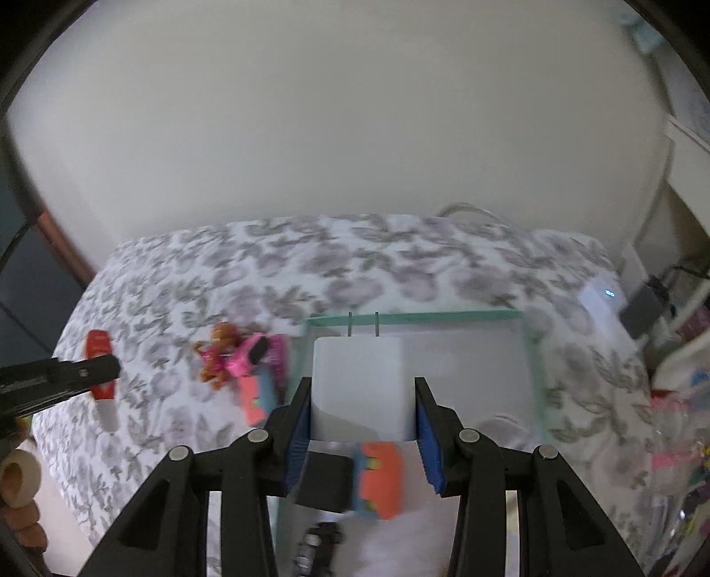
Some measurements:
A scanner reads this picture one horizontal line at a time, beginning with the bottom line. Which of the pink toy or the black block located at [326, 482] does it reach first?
the black block
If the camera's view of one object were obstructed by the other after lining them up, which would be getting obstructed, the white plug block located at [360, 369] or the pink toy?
the pink toy
